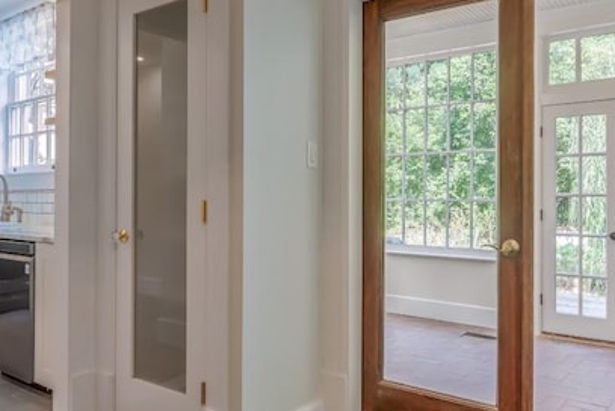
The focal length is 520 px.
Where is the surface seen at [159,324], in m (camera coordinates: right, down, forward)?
(-0.72, 0.57, 2.53)

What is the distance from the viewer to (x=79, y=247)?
2.64 m

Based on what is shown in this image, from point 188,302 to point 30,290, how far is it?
1.30 metres

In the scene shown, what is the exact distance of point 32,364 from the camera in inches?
123

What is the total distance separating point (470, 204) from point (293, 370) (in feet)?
4.40

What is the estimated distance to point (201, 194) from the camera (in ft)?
7.51

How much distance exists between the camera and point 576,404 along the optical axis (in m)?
3.01

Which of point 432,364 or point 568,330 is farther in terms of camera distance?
point 568,330

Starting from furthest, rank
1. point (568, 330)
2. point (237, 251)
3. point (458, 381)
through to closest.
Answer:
1. point (568, 330)
2. point (458, 381)
3. point (237, 251)

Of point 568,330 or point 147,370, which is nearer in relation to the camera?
point 147,370

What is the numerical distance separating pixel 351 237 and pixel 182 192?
33.0 inches

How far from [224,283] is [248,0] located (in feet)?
3.88

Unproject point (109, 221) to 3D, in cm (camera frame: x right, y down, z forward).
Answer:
(-101, 8, 267)

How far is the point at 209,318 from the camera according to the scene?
7.37ft

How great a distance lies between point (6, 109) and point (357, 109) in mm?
3508

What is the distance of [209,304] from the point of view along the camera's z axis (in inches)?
88.7

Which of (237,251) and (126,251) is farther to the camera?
(126,251)

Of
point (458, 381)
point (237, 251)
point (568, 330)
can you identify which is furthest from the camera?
point (568, 330)

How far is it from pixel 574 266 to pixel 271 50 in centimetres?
350

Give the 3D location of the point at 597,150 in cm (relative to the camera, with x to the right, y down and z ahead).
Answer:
(244, -46, 433)

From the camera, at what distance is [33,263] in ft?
10.1

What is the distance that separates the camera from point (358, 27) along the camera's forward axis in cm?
260

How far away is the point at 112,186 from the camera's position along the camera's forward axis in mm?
2655
